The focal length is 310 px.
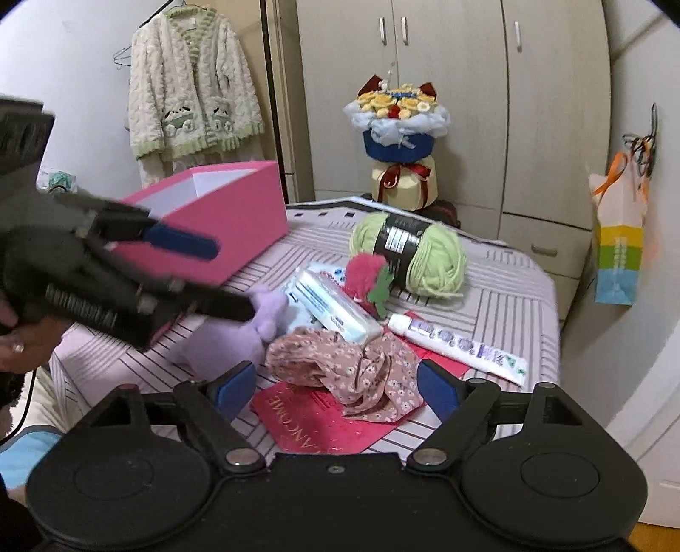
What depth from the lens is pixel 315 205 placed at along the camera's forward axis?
609 mm

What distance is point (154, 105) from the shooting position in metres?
0.840

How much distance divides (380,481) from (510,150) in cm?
103.4

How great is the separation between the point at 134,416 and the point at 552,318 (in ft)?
1.193

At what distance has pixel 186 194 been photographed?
0.502 m

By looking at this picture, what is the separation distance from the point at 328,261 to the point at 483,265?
19.9 centimetres

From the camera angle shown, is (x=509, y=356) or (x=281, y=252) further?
(x=281, y=252)

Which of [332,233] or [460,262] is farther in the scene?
[332,233]

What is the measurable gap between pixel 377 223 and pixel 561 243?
0.914 m

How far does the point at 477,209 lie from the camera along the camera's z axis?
3.138 ft

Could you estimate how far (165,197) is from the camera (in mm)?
466

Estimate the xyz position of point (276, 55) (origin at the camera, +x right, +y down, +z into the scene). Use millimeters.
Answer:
(-240, -997, 1028)

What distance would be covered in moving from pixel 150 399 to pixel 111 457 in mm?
37

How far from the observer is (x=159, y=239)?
0.642ft

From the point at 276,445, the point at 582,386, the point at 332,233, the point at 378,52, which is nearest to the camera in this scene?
the point at 276,445

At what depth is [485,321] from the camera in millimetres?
292

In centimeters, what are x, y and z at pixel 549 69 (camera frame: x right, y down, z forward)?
(62.6, -66.3, 58.4)

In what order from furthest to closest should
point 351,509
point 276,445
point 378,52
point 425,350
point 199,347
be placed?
point 378,52
point 425,350
point 199,347
point 276,445
point 351,509

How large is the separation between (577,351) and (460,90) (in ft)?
2.930

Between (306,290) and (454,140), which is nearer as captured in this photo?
(306,290)

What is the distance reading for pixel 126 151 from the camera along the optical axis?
1.293 metres

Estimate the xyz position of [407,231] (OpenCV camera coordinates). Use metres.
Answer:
(0.071, -0.063, 0.300)

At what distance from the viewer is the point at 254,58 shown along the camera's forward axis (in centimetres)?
104.4
